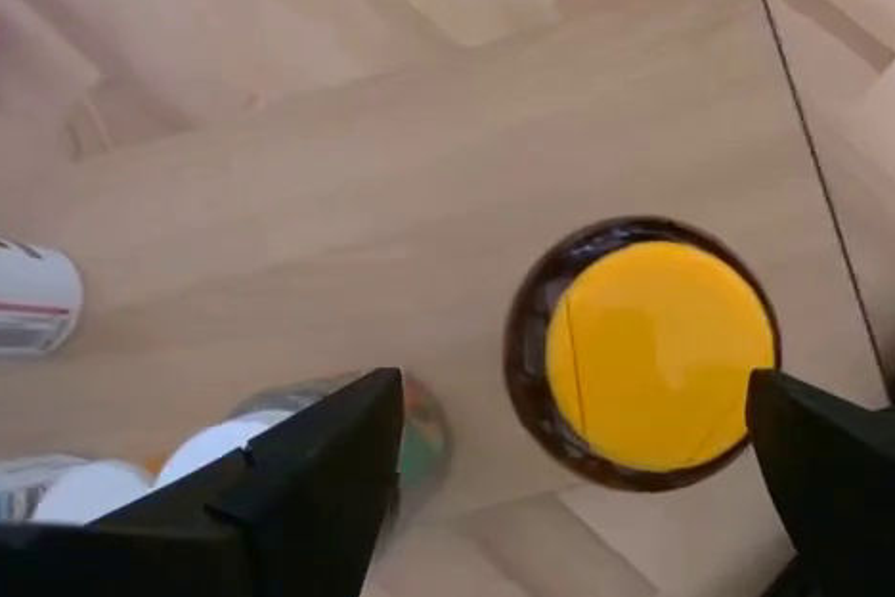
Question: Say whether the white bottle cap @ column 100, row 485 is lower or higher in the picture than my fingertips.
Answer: The white bottle cap @ column 100, row 485 is lower in the picture.

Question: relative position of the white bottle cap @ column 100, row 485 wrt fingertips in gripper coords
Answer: The white bottle cap @ column 100, row 485 is 14.8 cm left, 7.5 cm down and 6.8 cm forward.

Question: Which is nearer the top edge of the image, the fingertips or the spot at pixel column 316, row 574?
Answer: The fingertips are closer to the top edge than the spot at pixel column 316, row 574.

